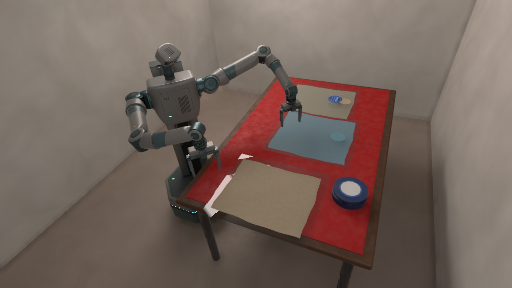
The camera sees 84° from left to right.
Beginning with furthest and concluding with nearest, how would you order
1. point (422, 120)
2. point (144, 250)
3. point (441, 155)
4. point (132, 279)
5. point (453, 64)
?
point (422, 120)
point (453, 64)
point (441, 155)
point (144, 250)
point (132, 279)

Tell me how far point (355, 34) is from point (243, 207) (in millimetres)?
2368

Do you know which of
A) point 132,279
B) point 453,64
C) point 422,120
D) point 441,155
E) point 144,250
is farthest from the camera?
point 422,120

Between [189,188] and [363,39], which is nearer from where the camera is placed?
[189,188]

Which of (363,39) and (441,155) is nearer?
(441,155)

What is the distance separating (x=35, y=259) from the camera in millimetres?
2245

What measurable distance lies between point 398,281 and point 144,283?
5.772 feet

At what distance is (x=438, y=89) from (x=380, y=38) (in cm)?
82.5

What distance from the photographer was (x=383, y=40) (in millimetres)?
2941

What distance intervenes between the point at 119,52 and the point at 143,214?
5.160 ft

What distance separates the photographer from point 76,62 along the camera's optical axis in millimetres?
2411

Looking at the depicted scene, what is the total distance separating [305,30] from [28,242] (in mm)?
3318

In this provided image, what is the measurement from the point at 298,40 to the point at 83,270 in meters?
3.030

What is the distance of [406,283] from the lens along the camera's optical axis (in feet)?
6.250

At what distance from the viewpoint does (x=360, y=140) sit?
6.418 ft

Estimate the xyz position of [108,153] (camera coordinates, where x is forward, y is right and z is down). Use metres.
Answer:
(2.904, -1.502, 0.097)

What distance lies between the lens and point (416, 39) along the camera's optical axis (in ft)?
9.235

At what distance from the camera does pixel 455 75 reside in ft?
8.522

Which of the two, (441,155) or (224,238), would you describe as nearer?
(224,238)

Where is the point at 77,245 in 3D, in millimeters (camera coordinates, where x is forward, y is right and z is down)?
(2317, -1451, 825)

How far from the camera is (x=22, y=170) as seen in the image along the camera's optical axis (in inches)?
86.58

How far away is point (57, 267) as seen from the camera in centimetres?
217.9

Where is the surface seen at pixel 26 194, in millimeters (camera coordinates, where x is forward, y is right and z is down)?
(2262, -1820, 401)
